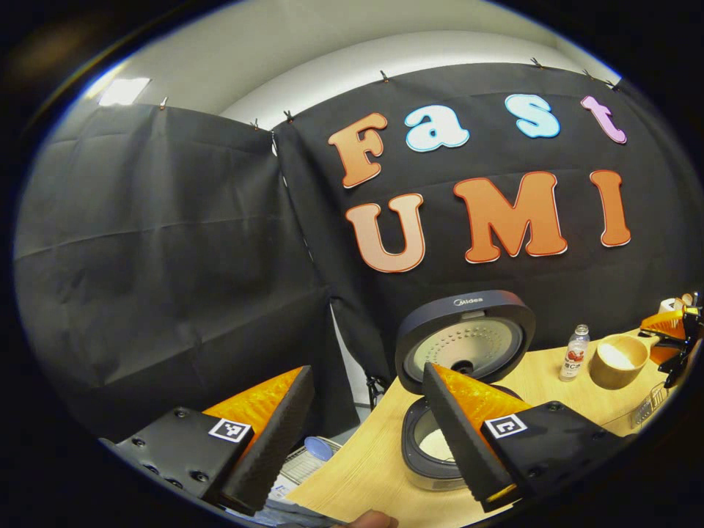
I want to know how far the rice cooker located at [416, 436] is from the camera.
Depth: 0.299 meters.

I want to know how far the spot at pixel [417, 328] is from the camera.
Depth: 0.296 meters.

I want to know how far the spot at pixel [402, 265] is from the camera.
Depth: 0.888 meters.

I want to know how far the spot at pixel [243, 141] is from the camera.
Depth: 0.922 meters.

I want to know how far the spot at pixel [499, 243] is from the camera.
Depth: 0.643 meters.

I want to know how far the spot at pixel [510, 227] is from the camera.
Depth: 0.610 meters.

